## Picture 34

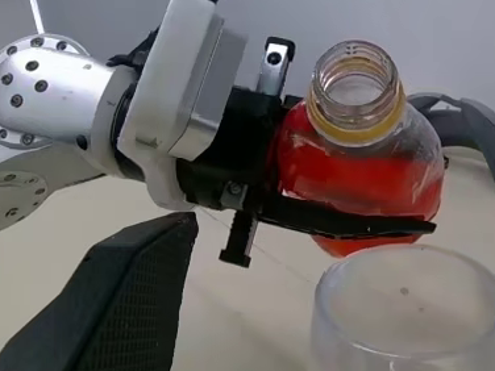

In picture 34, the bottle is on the right.
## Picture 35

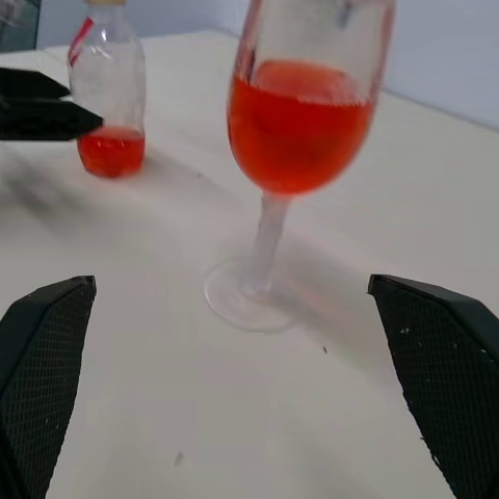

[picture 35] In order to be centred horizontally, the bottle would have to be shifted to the right.
